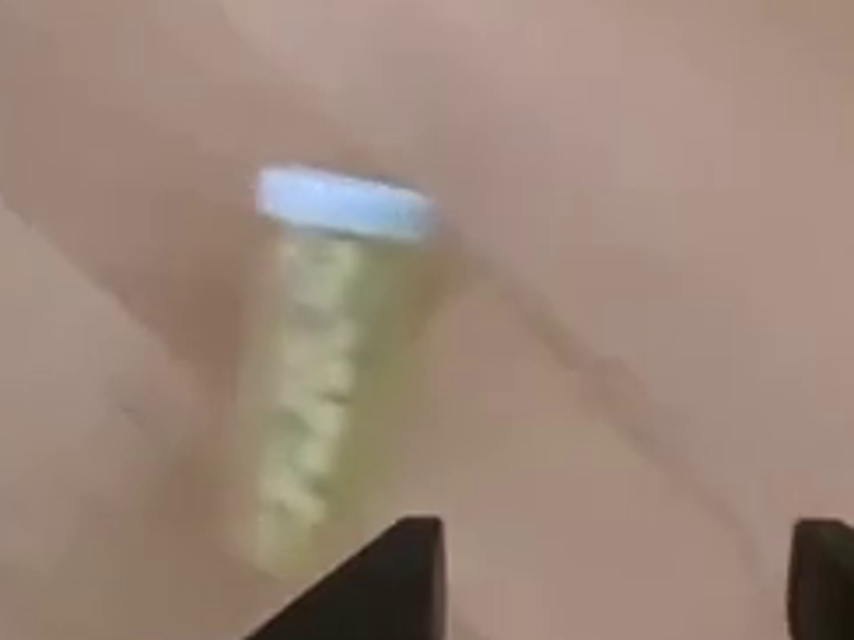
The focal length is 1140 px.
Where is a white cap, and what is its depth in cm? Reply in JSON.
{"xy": [313, 197], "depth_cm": 18.7}
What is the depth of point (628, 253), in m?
0.20
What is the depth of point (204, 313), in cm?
19.6
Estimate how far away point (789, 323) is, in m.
0.21
